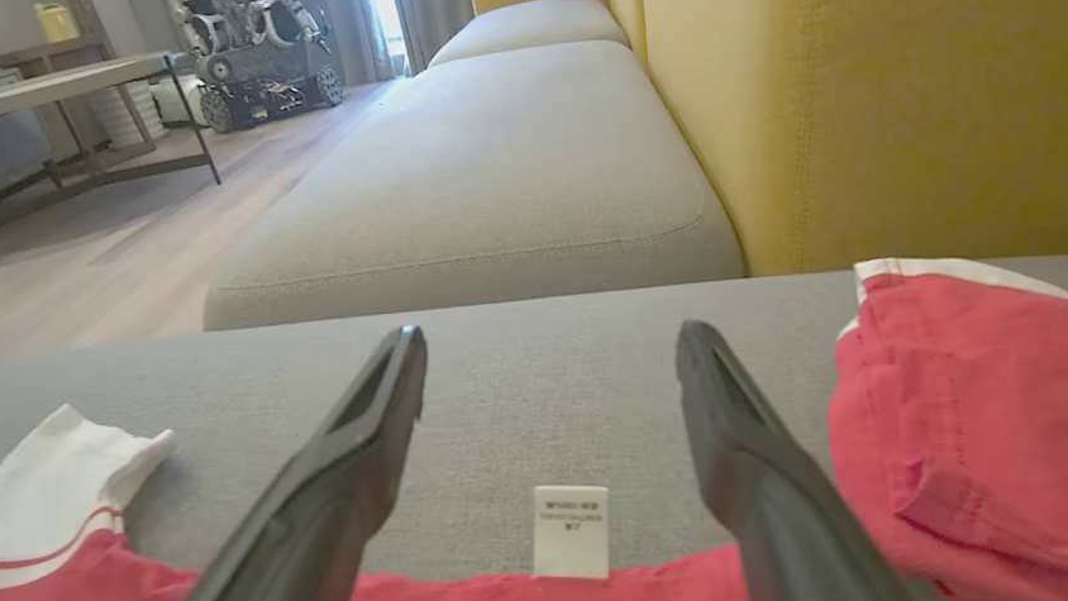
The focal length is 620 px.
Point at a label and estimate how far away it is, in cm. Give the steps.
Position in the image: (568, 530)
Edge pixels: (571, 486), (571, 577)
Apparent span = 577 - 486 = 91 px
Actual span ≈ 3.3 cm
Distance from the camera = focal length · actual span / apparent span = 620 · 3.3 / 91 = 22.5 cm
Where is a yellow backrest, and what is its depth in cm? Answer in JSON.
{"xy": [934, 28], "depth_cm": 42.8}
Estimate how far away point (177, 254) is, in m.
1.703
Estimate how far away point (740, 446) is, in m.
0.081
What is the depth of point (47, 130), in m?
2.511
